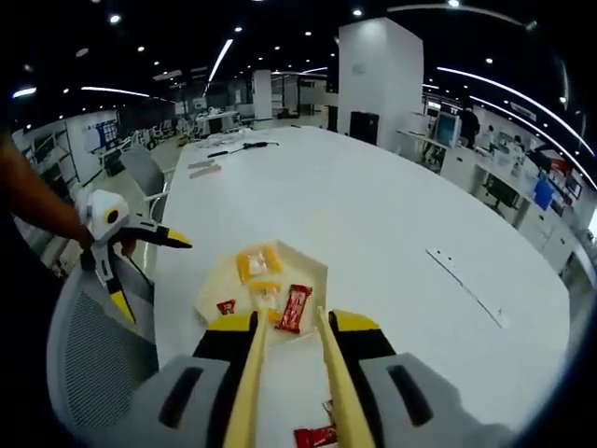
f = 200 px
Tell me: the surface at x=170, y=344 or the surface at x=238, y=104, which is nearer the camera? surface at x=170, y=344
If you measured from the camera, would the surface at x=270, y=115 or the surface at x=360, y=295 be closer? surface at x=360, y=295
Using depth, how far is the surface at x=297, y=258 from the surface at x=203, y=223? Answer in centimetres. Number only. 28.4
